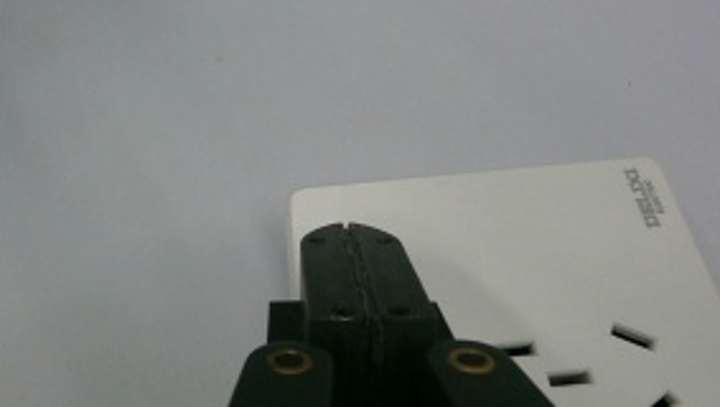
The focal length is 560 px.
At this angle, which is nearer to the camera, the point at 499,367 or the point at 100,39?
the point at 499,367

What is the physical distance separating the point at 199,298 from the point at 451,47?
0.370ft

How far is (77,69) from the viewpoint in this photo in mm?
178

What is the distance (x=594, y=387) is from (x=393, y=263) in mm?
49

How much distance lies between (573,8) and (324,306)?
0.159 meters

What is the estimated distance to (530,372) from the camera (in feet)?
0.356

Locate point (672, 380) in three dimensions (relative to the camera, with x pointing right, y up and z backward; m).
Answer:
(0.058, -0.033, -0.108)

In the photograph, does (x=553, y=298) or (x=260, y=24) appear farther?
(x=260, y=24)

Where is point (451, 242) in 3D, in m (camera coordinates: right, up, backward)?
(0.019, -0.009, -0.122)

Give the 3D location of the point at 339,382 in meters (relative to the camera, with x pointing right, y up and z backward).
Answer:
(-0.003, -0.025, -0.075)

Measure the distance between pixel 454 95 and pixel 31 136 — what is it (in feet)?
0.432

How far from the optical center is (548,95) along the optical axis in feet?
0.577

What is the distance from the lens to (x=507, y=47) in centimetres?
18.6

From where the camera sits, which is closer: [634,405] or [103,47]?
[634,405]

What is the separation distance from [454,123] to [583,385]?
86 millimetres

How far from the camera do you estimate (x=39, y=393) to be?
4.89 inches

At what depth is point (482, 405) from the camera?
6.3cm

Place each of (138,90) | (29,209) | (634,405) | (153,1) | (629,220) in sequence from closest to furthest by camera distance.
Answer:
(634,405)
(629,220)
(29,209)
(138,90)
(153,1)

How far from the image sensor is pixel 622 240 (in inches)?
4.86

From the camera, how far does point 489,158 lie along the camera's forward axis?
16.3 cm

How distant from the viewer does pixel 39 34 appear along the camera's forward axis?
0.612 ft

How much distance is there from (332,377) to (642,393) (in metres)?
0.070

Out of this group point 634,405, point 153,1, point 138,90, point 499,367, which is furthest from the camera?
point 153,1
